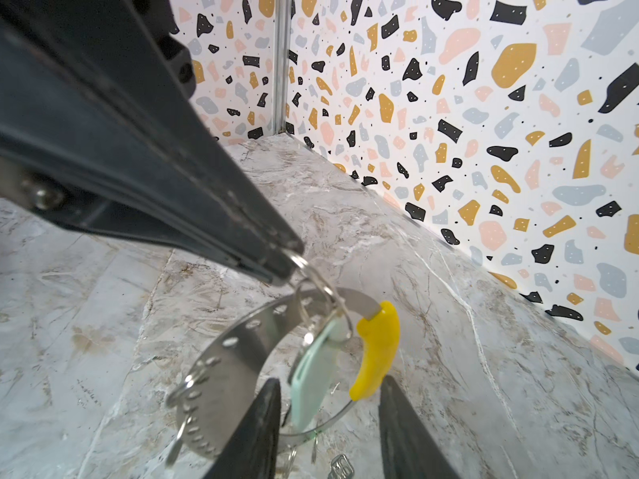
distance from camera to the surface at (319, 48) = 70.0 cm
distance from camera to the surface at (278, 151) = 78.7 cm
distance from camera to the surface at (376, 116) = 65.4 cm
distance from camera to the surface at (610, 314) = 45.8 cm
distance from camera to the surface at (516, 38) = 42.2 cm
distance from camera to the surface at (169, 138) = 5.3 cm
